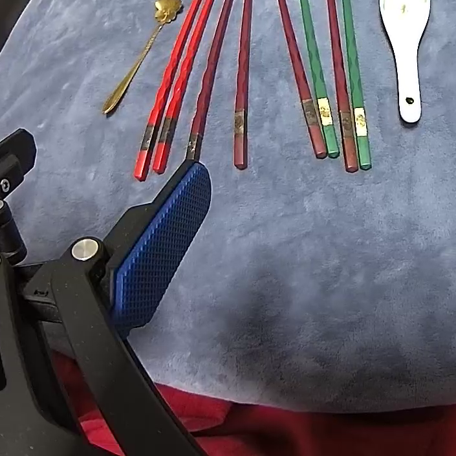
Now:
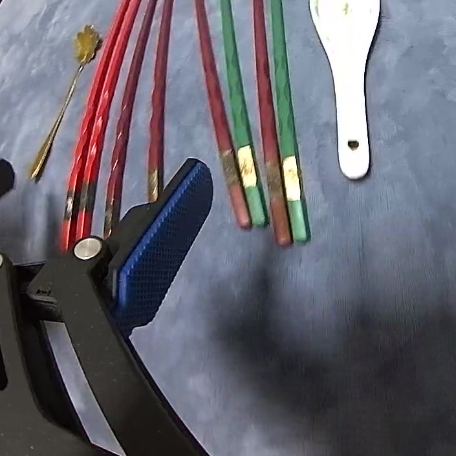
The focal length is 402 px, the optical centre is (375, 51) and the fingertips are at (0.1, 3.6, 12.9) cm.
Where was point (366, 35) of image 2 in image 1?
[418, 30]
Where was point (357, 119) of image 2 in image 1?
[413, 84]
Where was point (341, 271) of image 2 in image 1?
[393, 191]
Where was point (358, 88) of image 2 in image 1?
[413, 64]
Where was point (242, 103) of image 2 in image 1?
[319, 67]
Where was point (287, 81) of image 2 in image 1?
[356, 55]
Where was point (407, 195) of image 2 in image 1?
[443, 141]
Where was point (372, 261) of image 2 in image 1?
[417, 185]
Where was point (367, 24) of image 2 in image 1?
[419, 22]
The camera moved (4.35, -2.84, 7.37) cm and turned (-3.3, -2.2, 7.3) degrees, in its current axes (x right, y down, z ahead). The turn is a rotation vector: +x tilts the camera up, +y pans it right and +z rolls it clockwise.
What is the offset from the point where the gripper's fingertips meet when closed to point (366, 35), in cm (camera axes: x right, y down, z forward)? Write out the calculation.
Match in image 1: (418, 30)
Lens distortion: small
Without the rotation = (418, 30) rotated by (3.3, 2.2, -7.3) degrees = (429, 0)
Parallax in x = 429 - 366 = 63 px
Pixels from centre = 429 - 375 = 54 px
Depth = (focal length * move right - pixels from centre * move ahead) / parallax = (402 * 4.35 - 54 * 7.37) / 63 = (1748.7 - 397.98) / 63 = 1350.72 / 63 = 21.4 cm
Right of the camera = (x - centre x) * depth / focal length = (366 - 375) * 21.4 / 402 = -0.5 cm
Down from the camera = (y - centre y) * depth / focal length = (35 - 51) * 21.4 / 402 = -0.9 cm
From the fingertips = (right, down, depth) - fingertips = (-0.5, -0.9, 21.4) - (0.1, 3.6, 12.9) = (-0.6, -4.5, 8.5) cm
Would the fingertips close on that exact spot? no
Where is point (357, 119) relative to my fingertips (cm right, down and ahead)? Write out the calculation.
Match in image 1: (413, 84)
Lens distortion: small
Without the rotation = (413, 84) rotated by (3.3, 2.2, -7.3) degrees = (431, 55)
Parallax in x = 431 - 357 = 74 px
Pixels from centre = 431 - 375 = 56 px
Depth = (focal length * move right - pixels from centre * move ahead) / parallax = (402 * 4.35 - 56 * 7.37) / 74 = (1748.7 - 412.72) / 74 = 1335.98 / 74 = 18.1 cm
Right of the camera = (x - centre x) * depth / focal length = (357 - 375) * 18.1 / 402 = -0.8 cm
Down from the camera = (y - centre y) * depth / focal length = (119 - 51) * 18.1 / 402 = 3.1 cm
From the fingertips = (right, down, depth) - fingertips = (-0.8, 3.1, 18.1) - (0.1, 3.6, 12.9) = (-0.9, -0.5, 5.2) cm
Would the fingertips close on that exact spot? no
